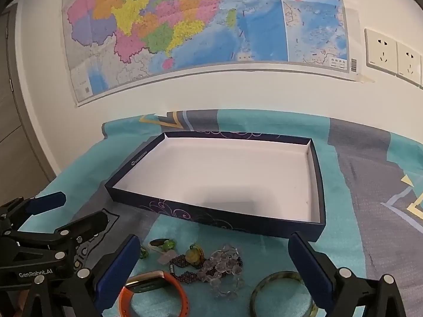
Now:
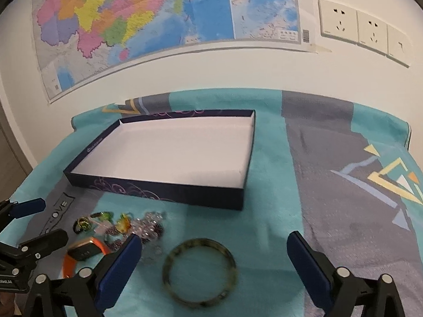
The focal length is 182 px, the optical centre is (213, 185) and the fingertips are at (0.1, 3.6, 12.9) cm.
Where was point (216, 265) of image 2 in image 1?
[299, 295]
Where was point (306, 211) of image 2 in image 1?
[365, 241]
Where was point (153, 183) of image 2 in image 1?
[226, 212]
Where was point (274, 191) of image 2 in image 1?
[338, 222]
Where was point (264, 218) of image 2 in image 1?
[332, 248]
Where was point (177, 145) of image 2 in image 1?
[237, 169]
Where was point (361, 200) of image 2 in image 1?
[403, 229]
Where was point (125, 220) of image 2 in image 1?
[198, 252]
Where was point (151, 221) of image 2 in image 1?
[232, 254]
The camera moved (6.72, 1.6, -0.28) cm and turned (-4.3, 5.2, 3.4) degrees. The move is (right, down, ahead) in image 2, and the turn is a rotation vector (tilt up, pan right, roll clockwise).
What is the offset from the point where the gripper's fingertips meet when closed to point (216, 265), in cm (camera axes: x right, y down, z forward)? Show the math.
Match in image 1: (299, 295)
Lens distortion: too large to triangulate
Depth by eye ≈ 14.3 cm
Right of the camera ≈ 0.2 cm
Down from the camera ≈ 6.8 cm
Offset = (right, down, depth) - fingertips = (0.2, 6.8, 14.3) - (0.1, 3.6, 12.9) = (0.1, 3.2, 1.4) cm
Would closing now pinch that exact spot? no
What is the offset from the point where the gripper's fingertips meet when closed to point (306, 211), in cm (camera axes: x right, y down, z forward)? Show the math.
Match in image 1: (365, 241)
Lens distortion: too large to triangulate
Depth by eye ≈ 16.7 cm
Right of the camera ≈ 9.6 cm
Down from the camera ≈ 2.7 cm
Offset = (right, down, depth) - fingertips = (9.6, 2.7, 16.7) - (0.1, 3.6, 12.9) = (9.5, -0.9, 3.8) cm
Would closing now pinch that exact spot? no
